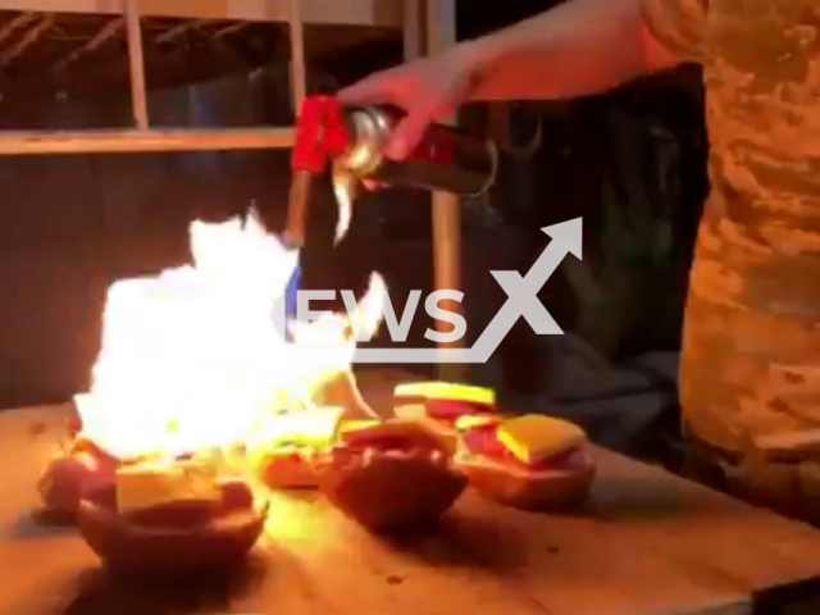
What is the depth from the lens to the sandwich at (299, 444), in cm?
83.9
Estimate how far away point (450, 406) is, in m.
0.95
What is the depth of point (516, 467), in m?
0.79
